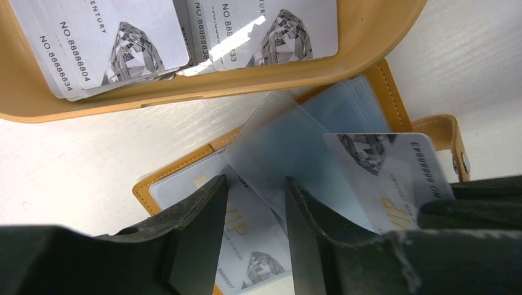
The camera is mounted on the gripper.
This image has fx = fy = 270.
**Question:** How far is the card at (276, 31) beyond where the jaws currently end, along the gripper axis, in meters?
**Answer:** 0.038 m

**Question:** Looking at the image, how far left or right of the fingertips is the tan tray at (375, 21), in meters?
**Answer:** right 0.052 m

**Question:** How far in front of the tool tip does the tan tray at (375, 21) sit along the approach axis, ignoring sideways offset, in meters?
**Answer:** 0.034 m

